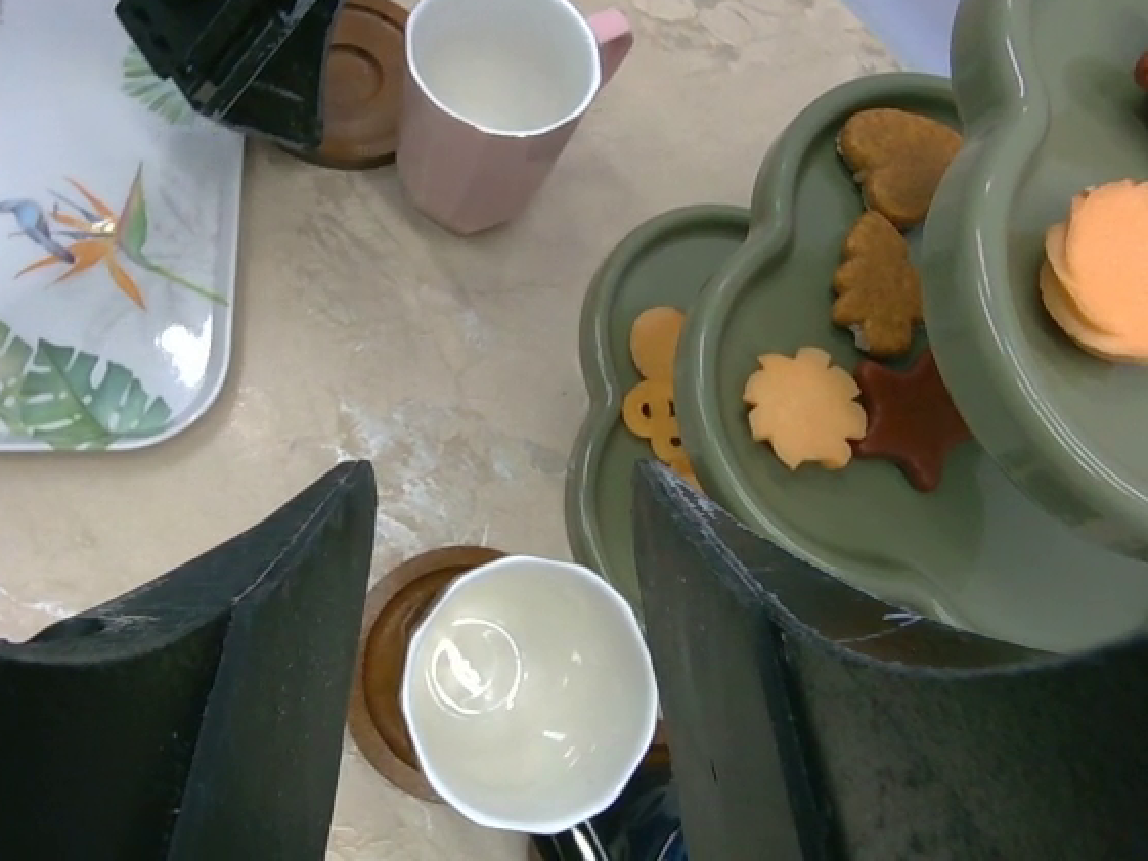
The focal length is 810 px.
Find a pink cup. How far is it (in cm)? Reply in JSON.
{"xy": [490, 133], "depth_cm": 32.7}
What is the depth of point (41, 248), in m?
0.38
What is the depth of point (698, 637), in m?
0.10
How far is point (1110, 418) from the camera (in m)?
0.17
